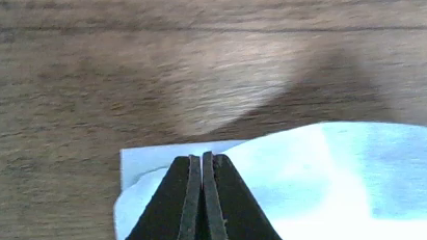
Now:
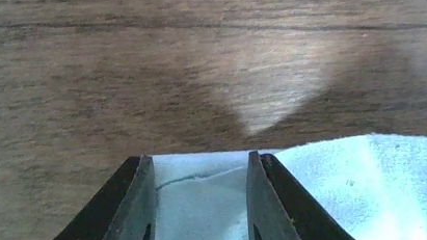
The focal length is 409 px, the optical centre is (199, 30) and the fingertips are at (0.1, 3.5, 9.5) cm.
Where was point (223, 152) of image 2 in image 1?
[191, 143]
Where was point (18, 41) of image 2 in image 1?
[7, 42]
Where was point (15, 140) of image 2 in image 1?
[4, 134]
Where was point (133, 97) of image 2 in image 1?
[112, 93]
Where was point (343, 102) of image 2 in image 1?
[299, 96]
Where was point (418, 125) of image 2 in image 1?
[364, 115]
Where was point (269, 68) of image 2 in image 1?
[234, 66]
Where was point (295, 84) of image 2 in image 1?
[257, 80]
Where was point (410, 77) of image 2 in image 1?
[357, 73]
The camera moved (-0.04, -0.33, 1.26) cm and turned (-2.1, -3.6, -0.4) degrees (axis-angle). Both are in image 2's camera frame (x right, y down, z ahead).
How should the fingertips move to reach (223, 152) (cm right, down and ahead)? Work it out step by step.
Same point in image 1: (191, 143)
Lens distortion: small
Without the rotation = (191, 143) rotated by (2.1, 3.6, 0.4) degrees = (216, 127)
Parallax in y = 127 − 152 = -25 px
Pixels from centre = 127 − 30 = 97 px
Depth = (focal length × move down − pixels from centre × move ahead) ÷ parallax = (409 × (-0.33) − 97 × 1.26) ÷ (-25) = (-134.97 − 122.22) ÷ (-25) = -257.19 ÷ (-25) = 10.3 cm
Right of the camera = (x − centre x) × depth ÷ focal length = (223 − 199) × 10.3 ÷ 409 = 0.6 cm
Down from the camera = (y − centre y) × depth ÷ focal length = (152 − 30) × 10.3 ÷ 409 = 3.1 cm
Offset = (right, down, depth) − fingertips = (0.6, 3.1, 10.3) − (0.1, 3.5, 9.5) = (0.5, -0.4, 0.8) cm
Would closing now pinch that exact spot? maybe
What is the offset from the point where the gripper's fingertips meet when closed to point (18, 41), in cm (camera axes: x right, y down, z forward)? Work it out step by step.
Same point in image 1: (7, 42)
Lens distortion: small
Without the rotation = (7, 42) rotated by (2.1, 3.6, 0.4) degrees = (38, 26)
Parallax in x = 38 − 18 = 20 px
Pixels from centre = 38 − 199 = -161 px
Depth = (focal length × move right − pixels from centre × move ahead) ÷ parallax = (409 × (-0.04) − (-161) × 1.26) ÷ 20 = (-16.36 − (-202.86)) ÷ 20 = 186.5 ÷ 20 = 9.3 cm
Right of the camera = (x − centre x) × depth ÷ focal length = (18 − 199) × 9.3 ÷ 409 = -4.1 cm
Down from the camera = (y − centre y) × depth ÷ focal length = (41 − 30) × 9.3 ÷ 409 = 0.3 cm
Offset = (right, down, depth) − fingertips = (-4.1, 0.3, 9.3) − (0.1, 3.5, 9.5) = (-4.2, -3.2, -0.2) cm
Would closing now pinch that exact spot? no
